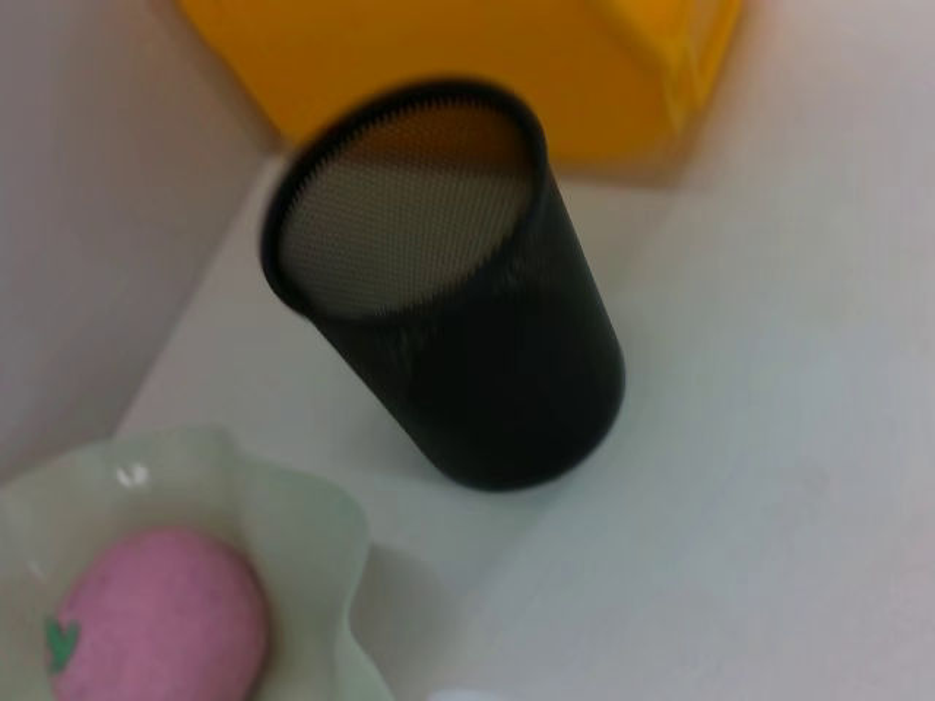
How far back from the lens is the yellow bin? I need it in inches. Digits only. 12.4
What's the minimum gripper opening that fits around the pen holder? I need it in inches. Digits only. 2.9
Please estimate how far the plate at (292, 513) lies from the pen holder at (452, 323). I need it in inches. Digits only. 3.2
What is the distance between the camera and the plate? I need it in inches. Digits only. 10.1
